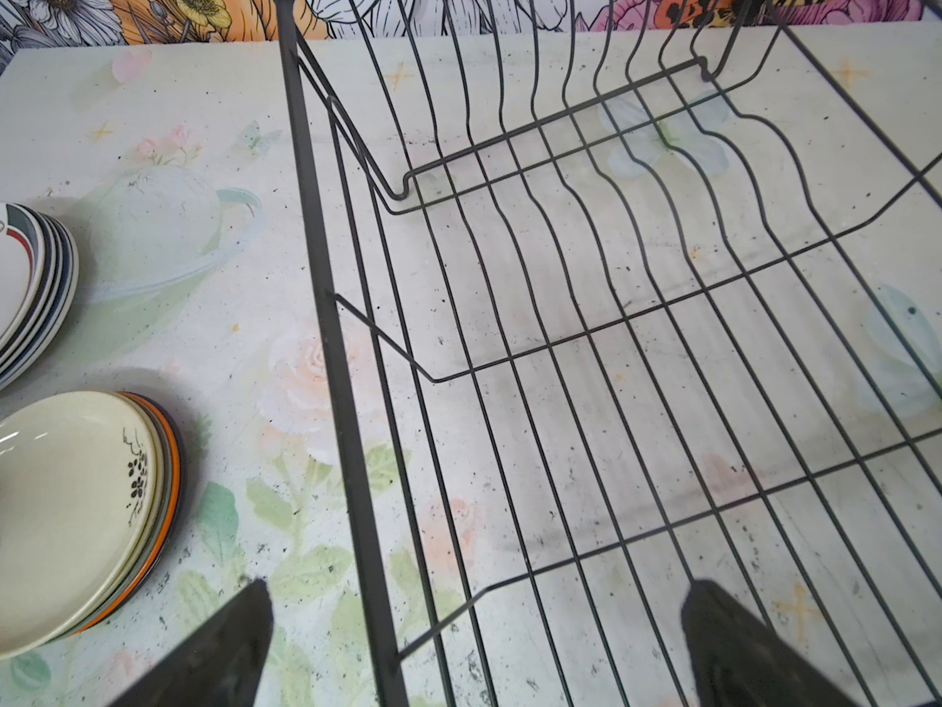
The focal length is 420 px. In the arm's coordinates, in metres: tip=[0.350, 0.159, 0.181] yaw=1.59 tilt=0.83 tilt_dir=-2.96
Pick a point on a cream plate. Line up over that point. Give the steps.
Cream plate: at (58, 476)
Spot straight below the gripper: (522, 557)
Gap right in the image ≈ -0.325 m
Gap up in the image ≈ 0.050 m
Image right, in the arm's axes = (cos(yaw), sin(yaw)) = (cos(1.59), sin(1.59)) = (-0.019, 1.000)
Image up, in the arm's axes = (-sin(yaw), cos(yaw)) = (-1.000, -0.019)
Move = gap right × image right + gap up × image up = -0.325 × (-0.019, 1.000) + 0.050 × (-1.000, -0.019) = (-0.044, -0.326) m
New position = tip + move = (0.350, 0.159) + (-0.044, -0.326) = (0.306, -0.167) m
Distance to move = √((-0.044)² + (-0.326)²) = 0.329 m
Lined up to begin with (within 0.02 m)? 0.329 ≥ 0.02, so no
